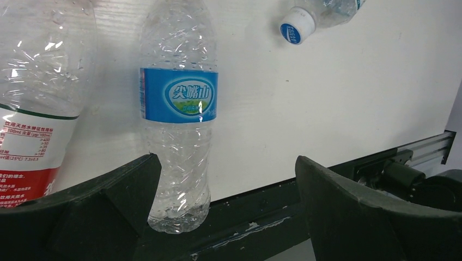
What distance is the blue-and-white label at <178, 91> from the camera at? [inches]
Roughly 6.8 in
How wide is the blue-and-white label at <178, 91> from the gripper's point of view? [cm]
Roughly 3.9 cm
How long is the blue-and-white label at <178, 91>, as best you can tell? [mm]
Roughly 59 mm
